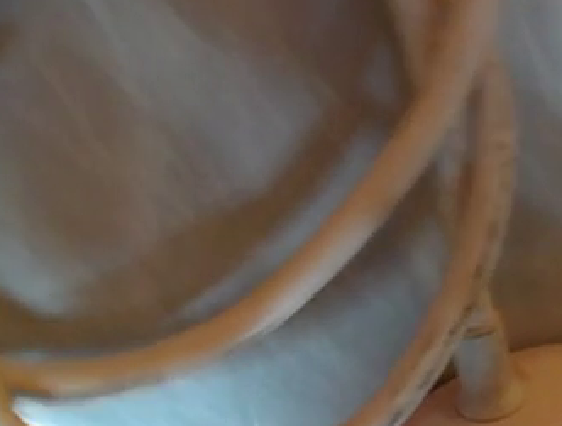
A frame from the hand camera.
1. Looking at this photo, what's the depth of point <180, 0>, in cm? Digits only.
11.4
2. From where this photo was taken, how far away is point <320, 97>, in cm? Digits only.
12.5
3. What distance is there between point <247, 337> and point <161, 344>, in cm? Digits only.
1.6
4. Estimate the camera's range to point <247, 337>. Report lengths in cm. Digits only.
12.9
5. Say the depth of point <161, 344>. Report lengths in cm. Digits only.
12.8
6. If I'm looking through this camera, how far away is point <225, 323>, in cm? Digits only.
12.8
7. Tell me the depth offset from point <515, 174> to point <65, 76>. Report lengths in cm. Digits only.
-2.6
